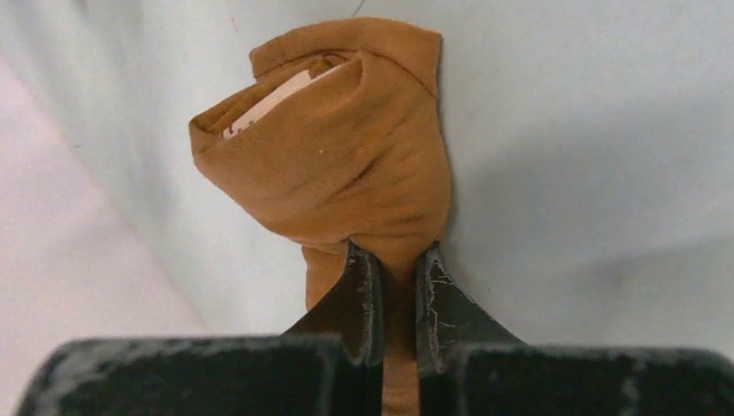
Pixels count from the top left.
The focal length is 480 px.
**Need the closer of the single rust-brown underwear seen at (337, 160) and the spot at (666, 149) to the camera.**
The spot at (666, 149).

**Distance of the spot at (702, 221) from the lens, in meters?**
Approximately 0.086 meters.

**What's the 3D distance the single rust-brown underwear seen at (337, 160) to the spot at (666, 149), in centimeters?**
Approximately 7.3 centimeters.

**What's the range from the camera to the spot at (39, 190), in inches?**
Approximately 24.5 inches.

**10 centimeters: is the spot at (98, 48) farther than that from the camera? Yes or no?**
Yes.

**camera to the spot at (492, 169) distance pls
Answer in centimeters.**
Approximately 11.8 centimeters.

